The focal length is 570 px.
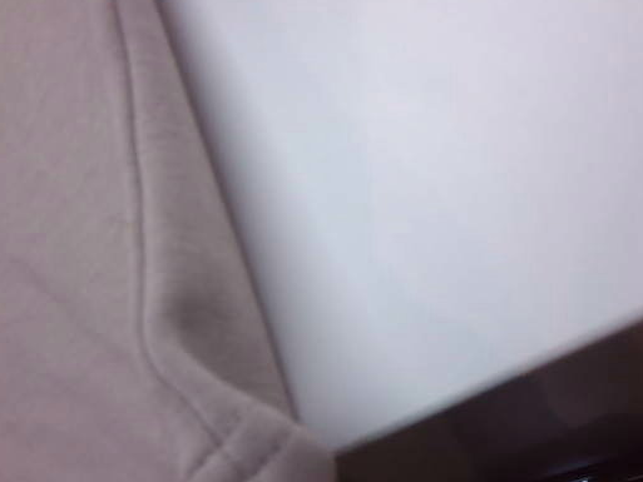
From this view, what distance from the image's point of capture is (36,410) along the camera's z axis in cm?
17.8

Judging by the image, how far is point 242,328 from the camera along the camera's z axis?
13.6cm

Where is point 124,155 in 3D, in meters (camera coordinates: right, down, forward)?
(-0.047, -0.021, 0.142)

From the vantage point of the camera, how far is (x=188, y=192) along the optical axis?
0.453ft

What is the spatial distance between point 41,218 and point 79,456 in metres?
0.069

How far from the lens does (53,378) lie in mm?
171

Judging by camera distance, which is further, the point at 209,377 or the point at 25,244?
the point at 25,244

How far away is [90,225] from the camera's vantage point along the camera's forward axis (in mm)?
152

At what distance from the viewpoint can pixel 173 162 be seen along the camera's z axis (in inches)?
5.48

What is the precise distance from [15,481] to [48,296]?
0.071 m

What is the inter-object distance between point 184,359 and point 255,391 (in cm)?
1.7

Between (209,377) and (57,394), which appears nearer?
(209,377)

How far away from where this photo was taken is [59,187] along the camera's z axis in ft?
0.522

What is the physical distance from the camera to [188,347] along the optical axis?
0.420ft

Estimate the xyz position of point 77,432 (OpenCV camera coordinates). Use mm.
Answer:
(-70, 55, 167)

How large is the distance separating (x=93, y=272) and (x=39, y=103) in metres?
0.049

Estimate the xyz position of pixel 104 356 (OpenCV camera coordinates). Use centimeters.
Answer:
(-5.8, 3.1, 15.6)

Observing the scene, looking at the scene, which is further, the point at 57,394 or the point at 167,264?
the point at 57,394

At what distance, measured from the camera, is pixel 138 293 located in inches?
5.57

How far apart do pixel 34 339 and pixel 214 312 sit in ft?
0.246

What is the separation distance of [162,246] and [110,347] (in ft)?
0.122
